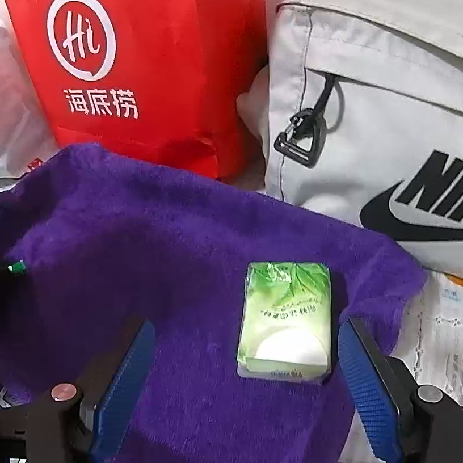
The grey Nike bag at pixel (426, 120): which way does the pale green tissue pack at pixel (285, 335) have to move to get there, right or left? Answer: right
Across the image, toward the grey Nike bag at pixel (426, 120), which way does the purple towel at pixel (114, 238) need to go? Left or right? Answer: right
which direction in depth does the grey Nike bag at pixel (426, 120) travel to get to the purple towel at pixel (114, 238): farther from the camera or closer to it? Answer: farther
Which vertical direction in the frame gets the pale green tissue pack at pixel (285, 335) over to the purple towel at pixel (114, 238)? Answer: up
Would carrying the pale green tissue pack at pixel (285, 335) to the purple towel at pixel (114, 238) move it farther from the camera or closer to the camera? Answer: farther
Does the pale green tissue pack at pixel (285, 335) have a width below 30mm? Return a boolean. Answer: false
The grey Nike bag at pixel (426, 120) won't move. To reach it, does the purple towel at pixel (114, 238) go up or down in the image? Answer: up
